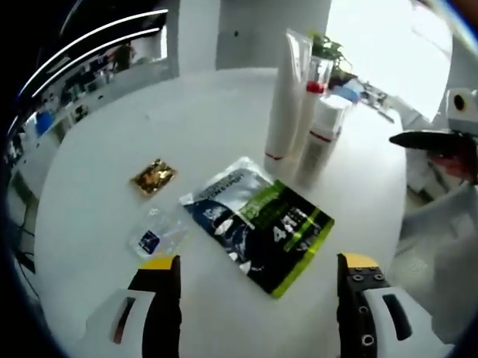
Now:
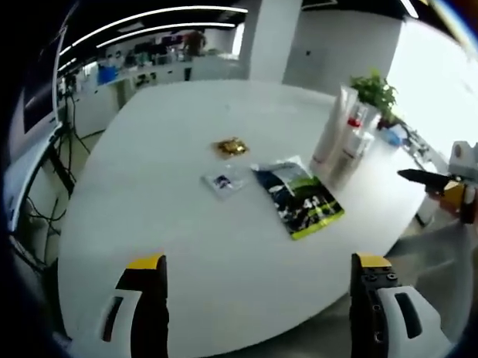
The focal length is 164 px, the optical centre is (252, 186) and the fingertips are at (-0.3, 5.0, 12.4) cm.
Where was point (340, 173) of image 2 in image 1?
[314, 167]
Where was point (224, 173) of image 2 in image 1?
[150, 226]
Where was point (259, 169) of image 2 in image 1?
[193, 200]
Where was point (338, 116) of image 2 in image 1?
[291, 82]
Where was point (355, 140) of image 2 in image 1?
[327, 114]
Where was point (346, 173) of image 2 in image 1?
[322, 164]
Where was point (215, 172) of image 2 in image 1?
[138, 228]
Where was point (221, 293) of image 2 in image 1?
out of view
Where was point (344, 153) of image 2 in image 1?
[312, 136]
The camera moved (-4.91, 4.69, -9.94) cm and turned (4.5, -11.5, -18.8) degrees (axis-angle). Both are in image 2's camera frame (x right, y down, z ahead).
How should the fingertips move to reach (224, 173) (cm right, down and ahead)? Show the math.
Match in image 1: (150, 226)
Lens distortion: too large to triangulate
Depth ≈ 28.4 cm
Right of the camera ≈ -5.0 cm
Down from the camera ≈ -2.3 cm
From the fingertips = (right, down, depth) - fingertips = (-5.0, -2.3, 28.4) - (-0.3, 5.0, 12.4) = (-4.7, -7.3, 16.0) cm
Between the fingers? no
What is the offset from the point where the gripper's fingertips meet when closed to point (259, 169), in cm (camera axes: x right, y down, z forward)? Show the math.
Match in image 1: (193, 200)
Lens distortion: small
Corrected for the turn = (193, 200) rotated by (-4.5, 11.5, 18.8) degrees = (224, 198)
Shift in x = 224 - 259 = -35 px
Pixels from centre = 224 - 252 = -28 px
Depth = (focal length · move right - pixels from centre · move ahead) / shift = (164 · (-4.91) - (-28) · (-9.94)) / (-35) = (-805.24 - 278.32) / (-35) = -1083.56 / (-35) = 31.0 cm
Right of the camera ≈ 1.2 cm
Down from the camera ≈ -3.3 cm
From the fingertips = (right, down, depth) - fingertips = (1.2, -3.3, 31.0) - (-0.3, 5.0, 12.4) = (1.5, -8.3, 18.6) cm
Between the fingers? no
